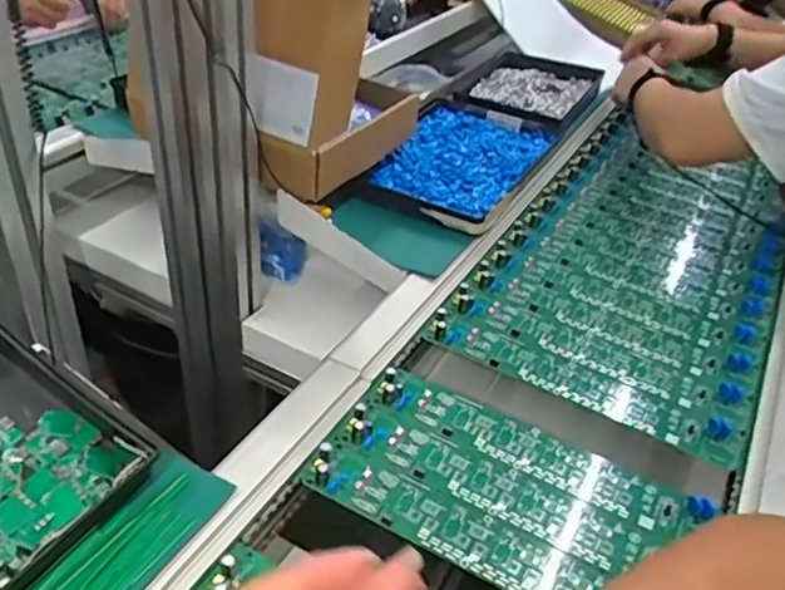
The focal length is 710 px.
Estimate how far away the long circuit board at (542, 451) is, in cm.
54.7
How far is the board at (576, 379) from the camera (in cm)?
62.1
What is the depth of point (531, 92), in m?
1.087
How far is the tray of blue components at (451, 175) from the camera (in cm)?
90.1
